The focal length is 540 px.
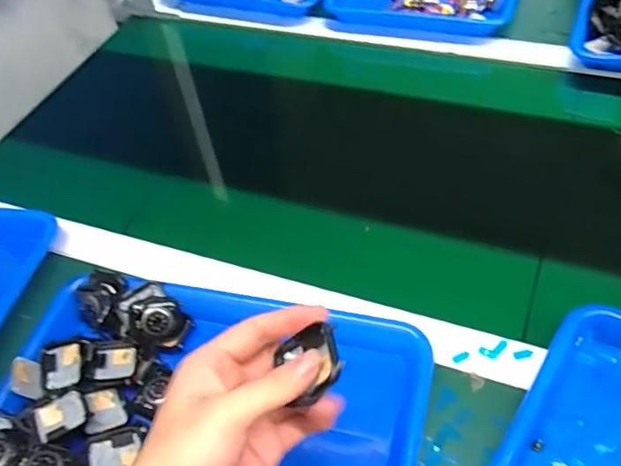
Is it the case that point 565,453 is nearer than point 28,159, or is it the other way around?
point 565,453

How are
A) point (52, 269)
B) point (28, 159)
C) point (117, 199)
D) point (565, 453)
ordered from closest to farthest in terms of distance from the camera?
point (565, 453) < point (52, 269) < point (28, 159) < point (117, 199)

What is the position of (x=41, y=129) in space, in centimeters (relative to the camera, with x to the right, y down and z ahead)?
(-35.8, -13.0, 75.5)

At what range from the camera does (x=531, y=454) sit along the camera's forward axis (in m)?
0.366

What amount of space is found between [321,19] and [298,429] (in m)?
0.628

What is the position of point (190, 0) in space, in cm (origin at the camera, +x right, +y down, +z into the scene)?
(-17.4, -33.0, 85.4)

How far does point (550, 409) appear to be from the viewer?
38.4 cm

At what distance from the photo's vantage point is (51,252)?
54.6 cm

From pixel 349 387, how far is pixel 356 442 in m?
0.042

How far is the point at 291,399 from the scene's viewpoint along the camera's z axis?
26.8 centimetres

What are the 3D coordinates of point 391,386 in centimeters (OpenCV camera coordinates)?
(6.2, 12.1, 40.3)

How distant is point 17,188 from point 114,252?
0.212 metres

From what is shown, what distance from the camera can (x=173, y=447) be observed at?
0.806 ft

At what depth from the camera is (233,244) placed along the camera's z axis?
1.096 m

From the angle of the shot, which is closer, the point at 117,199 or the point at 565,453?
the point at 565,453

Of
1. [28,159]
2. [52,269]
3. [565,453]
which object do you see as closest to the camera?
[565,453]

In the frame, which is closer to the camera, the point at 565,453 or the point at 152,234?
the point at 565,453

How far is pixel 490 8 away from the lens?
755 millimetres

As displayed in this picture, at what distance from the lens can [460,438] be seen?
1.269ft

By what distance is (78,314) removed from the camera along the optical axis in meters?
0.485

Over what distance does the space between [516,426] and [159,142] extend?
2.514 feet

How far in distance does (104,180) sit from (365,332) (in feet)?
1.956

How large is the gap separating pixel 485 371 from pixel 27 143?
637 millimetres
